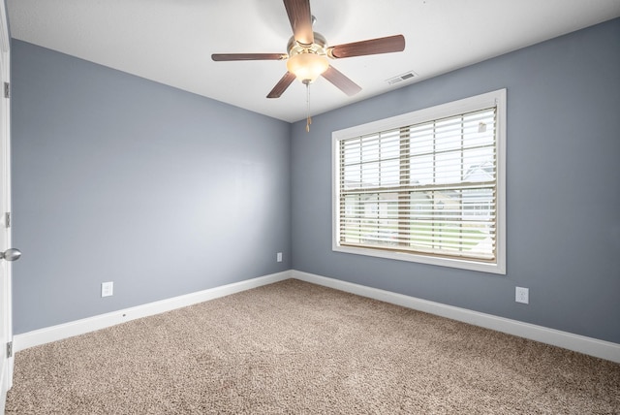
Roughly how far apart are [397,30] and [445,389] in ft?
8.08

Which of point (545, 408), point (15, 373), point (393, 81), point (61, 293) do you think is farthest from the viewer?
point (393, 81)

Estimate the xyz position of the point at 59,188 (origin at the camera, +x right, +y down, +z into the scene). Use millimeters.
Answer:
(-2107, -159, 2428)

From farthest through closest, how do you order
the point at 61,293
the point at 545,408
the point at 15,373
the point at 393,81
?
the point at 393,81
the point at 61,293
the point at 15,373
the point at 545,408

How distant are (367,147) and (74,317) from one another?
135 inches

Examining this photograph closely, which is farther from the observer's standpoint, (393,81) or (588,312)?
(393,81)

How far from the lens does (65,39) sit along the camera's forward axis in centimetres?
225

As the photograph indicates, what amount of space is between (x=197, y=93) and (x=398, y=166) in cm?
245

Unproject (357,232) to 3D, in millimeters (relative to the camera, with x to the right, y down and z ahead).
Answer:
(618, 318, 3717)

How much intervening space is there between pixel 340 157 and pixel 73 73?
112 inches

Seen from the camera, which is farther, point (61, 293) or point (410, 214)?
point (410, 214)

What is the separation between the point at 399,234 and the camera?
10.8 ft

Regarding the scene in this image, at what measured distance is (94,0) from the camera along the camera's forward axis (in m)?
1.84

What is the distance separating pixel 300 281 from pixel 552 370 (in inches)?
113

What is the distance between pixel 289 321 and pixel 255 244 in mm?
1427

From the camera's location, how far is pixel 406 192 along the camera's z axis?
3225 millimetres

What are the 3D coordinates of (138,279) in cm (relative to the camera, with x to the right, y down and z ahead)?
(-171, 72, 288)

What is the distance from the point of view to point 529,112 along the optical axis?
238 centimetres

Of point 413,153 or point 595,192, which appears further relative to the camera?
point 413,153

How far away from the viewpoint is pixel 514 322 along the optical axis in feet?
8.02

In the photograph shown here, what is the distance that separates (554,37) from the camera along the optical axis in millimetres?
2254

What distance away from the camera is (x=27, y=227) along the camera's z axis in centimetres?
228

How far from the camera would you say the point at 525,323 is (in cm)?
240
